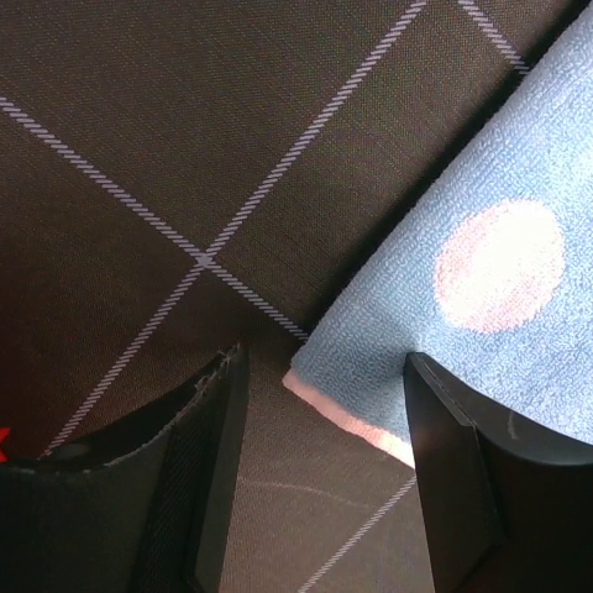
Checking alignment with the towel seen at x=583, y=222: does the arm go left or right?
right
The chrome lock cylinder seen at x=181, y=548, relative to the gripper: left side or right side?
Not in this picture
